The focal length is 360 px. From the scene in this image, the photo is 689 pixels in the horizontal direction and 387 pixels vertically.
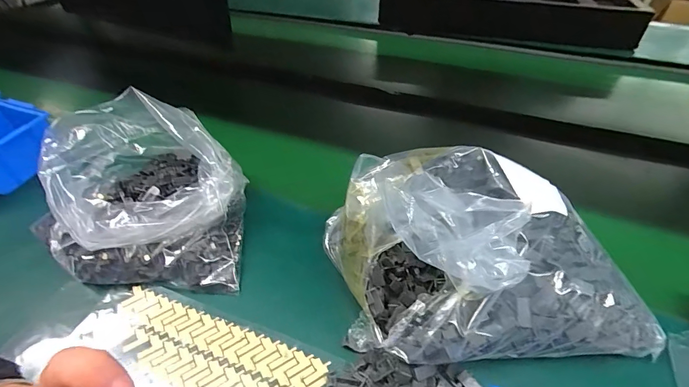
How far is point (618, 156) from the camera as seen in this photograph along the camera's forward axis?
53.8 centimetres

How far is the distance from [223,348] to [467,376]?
21.4cm

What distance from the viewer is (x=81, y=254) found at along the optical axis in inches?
14.34

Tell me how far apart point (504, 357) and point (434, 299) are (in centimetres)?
7.9

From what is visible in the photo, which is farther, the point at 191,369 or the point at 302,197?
the point at 302,197

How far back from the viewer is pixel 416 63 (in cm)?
85.9

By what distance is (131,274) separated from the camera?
371mm

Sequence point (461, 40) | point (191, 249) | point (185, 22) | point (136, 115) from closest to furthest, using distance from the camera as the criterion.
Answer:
point (191, 249) < point (136, 115) < point (461, 40) < point (185, 22)

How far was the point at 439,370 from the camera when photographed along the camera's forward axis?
11.93 inches

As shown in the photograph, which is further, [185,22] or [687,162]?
[185,22]

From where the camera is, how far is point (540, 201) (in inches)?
11.84

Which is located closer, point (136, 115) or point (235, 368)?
point (235, 368)

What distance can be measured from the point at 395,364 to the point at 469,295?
84mm

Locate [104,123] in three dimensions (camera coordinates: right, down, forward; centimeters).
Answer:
(-27.4, -8.0, 41.2)

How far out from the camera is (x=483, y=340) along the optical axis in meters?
0.270

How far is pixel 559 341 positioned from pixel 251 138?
477 millimetres

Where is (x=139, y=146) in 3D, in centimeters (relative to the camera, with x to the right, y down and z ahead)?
(-24.9, -5.7, 43.9)

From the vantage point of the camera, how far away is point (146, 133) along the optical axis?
0.440 metres

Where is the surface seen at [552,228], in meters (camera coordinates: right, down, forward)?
(0.170, 0.028, 0.297)

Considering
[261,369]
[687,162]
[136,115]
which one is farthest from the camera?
[687,162]

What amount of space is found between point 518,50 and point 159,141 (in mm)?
755

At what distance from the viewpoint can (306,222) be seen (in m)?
0.441

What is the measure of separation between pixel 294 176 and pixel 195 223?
17.0 centimetres
